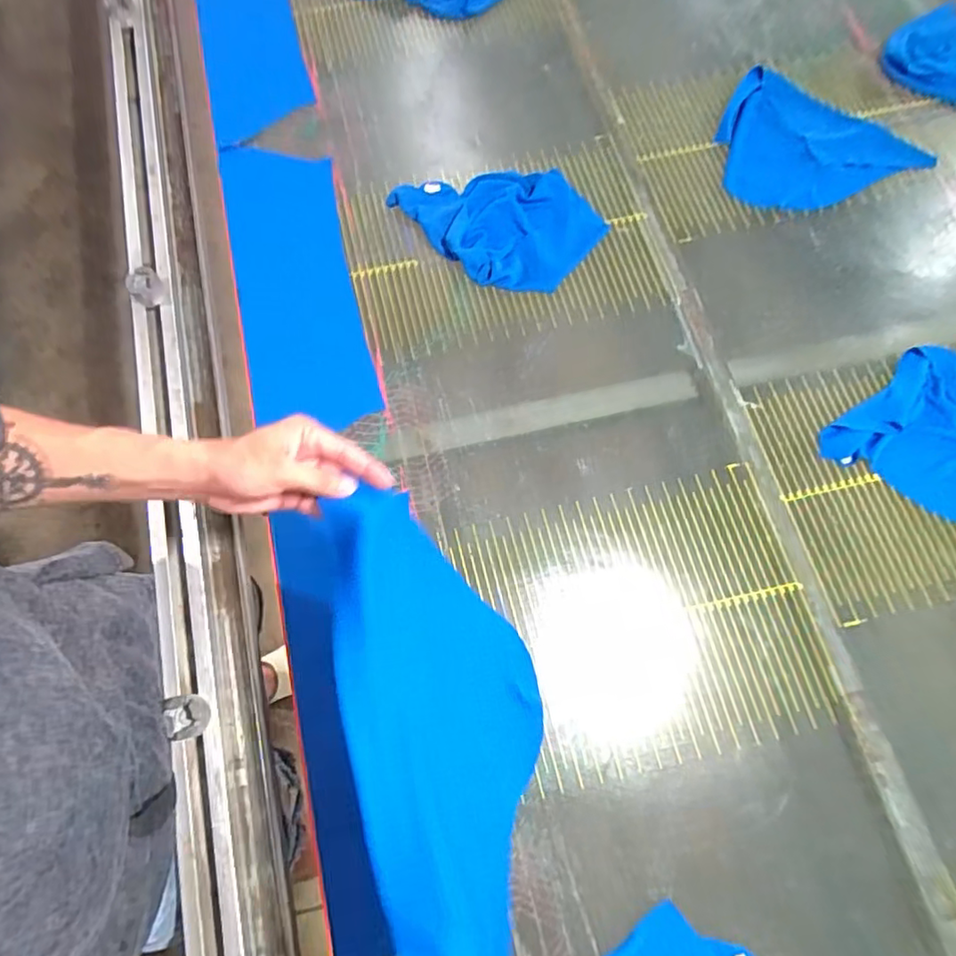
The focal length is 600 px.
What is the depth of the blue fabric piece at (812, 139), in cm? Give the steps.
Edges: (748, 71), (934, 167)
Physical size ≈ 29.2 cm
Size in pixels = √((934 − 748)² + (167 − 71)²) = 209 px
Distance = focal length × physical size / size in pixels = 600 × 29.2 / 209 = 83.8 cm
